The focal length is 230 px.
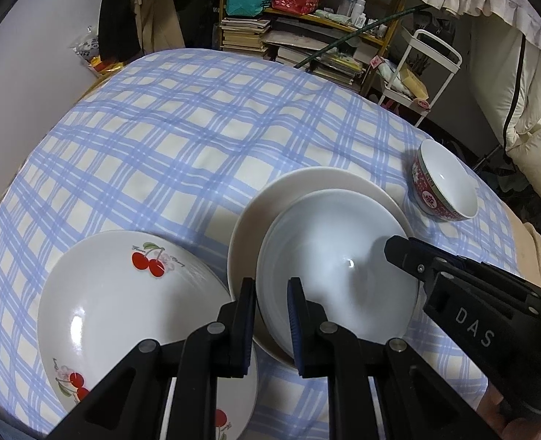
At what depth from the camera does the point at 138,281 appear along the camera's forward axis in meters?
0.150

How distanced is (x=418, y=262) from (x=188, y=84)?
1.138 feet

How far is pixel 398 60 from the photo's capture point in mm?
640

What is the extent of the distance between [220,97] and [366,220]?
0.807ft

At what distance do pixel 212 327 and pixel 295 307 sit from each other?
0.036 meters

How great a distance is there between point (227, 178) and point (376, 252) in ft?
0.462

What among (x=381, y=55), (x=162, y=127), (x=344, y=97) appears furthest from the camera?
(x=381, y=55)

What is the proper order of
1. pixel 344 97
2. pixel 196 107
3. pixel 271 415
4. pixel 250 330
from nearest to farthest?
pixel 250 330, pixel 271 415, pixel 196 107, pixel 344 97

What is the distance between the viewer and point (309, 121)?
0.844ft

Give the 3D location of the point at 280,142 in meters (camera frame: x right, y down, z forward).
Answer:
(0.010, -0.081, 0.228)

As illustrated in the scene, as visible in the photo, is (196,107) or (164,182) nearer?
(164,182)

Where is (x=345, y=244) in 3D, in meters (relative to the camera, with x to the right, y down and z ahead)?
(0.049, 0.016, 0.140)

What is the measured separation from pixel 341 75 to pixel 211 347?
1055mm

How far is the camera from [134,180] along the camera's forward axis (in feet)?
0.627

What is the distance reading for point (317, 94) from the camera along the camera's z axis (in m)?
0.293

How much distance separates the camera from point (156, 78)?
27.8 cm

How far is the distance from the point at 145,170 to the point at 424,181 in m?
0.292

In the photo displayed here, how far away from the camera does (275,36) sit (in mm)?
723

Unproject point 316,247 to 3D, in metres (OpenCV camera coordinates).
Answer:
(0.028, 0.017, 0.137)

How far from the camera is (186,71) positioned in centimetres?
29.4

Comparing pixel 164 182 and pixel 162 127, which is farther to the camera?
pixel 162 127

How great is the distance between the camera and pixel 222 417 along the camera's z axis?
0.111 meters

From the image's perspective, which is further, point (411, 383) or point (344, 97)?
point (344, 97)
